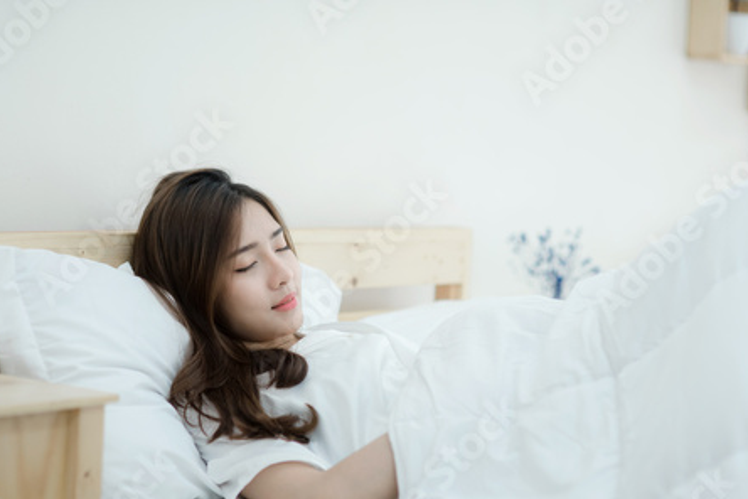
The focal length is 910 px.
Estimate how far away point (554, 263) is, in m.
2.785
